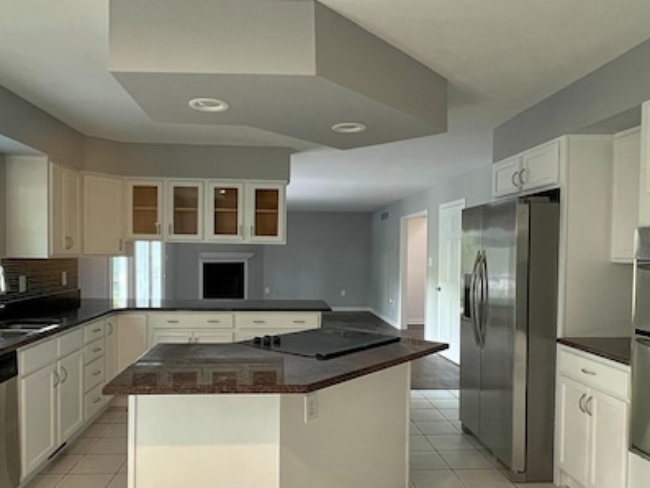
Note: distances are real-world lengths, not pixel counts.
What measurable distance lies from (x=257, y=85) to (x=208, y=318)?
8.94ft

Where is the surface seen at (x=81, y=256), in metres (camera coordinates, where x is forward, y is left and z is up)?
(4.46, 2.05, -0.11)

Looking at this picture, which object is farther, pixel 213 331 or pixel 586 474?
pixel 213 331

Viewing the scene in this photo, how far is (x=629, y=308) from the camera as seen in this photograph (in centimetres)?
325

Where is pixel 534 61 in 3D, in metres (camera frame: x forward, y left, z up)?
(2.78, -1.05, 0.91)

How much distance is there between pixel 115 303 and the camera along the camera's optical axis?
4.78 meters

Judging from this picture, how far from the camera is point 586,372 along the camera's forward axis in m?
2.87

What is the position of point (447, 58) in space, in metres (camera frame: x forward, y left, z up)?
(2.71, -0.60, 0.91)

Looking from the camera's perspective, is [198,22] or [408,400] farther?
[408,400]

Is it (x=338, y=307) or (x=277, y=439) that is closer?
(x=277, y=439)

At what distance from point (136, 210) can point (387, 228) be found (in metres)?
6.63

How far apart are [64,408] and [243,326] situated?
1.58m

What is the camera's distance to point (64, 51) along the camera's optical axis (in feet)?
8.56

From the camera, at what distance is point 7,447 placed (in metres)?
2.60

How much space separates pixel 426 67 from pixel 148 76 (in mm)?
1425

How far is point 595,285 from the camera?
3.19 m

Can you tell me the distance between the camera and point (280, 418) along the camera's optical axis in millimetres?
2173

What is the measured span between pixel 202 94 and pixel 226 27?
31 cm

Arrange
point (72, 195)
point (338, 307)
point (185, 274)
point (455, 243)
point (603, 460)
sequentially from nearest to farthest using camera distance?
point (603, 460), point (72, 195), point (455, 243), point (185, 274), point (338, 307)

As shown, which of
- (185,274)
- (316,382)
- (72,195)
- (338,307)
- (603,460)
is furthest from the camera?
(338,307)

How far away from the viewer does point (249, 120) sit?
2.71m

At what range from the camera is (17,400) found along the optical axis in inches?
107

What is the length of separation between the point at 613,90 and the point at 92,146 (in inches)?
152
